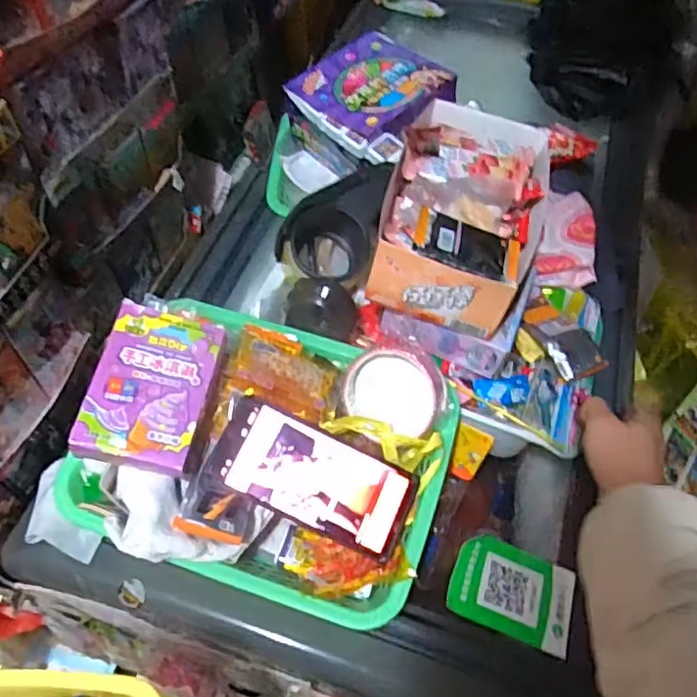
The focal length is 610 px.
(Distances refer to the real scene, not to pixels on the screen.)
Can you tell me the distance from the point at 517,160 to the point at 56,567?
1.941 feet

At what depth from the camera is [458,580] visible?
1.848 ft

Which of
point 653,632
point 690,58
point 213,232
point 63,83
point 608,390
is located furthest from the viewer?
point 690,58

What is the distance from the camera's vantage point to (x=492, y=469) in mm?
1033

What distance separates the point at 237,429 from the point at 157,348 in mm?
93

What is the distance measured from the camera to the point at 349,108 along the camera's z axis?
710mm

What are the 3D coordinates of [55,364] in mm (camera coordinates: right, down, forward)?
(-290, 16, 601)

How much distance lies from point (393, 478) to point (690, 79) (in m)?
1.084

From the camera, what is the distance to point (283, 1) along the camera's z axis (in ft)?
2.833

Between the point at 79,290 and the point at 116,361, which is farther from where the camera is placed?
the point at 79,290

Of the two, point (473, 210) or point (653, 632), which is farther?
point (473, 210)

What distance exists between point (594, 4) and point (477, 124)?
1.704 feet

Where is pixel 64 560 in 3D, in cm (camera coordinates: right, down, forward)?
(-26.1, 19.4, 55.7)

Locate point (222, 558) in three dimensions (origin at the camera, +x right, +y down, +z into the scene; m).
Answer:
(-0.099, 0.166, 0.480)

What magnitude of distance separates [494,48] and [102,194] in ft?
2.868

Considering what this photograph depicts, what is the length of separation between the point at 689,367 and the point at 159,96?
3.252 ft

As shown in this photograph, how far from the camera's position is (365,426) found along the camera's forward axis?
20.74 inches

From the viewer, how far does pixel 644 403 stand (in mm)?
1046

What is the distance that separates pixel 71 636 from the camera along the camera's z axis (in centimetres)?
64.4

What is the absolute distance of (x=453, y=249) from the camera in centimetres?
50.8

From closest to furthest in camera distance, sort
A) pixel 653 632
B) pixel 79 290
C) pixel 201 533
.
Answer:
pixel 653 632
pixel 201 533
pixel 79 290

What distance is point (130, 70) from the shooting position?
0.589 meters

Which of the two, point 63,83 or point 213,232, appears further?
point 213,232
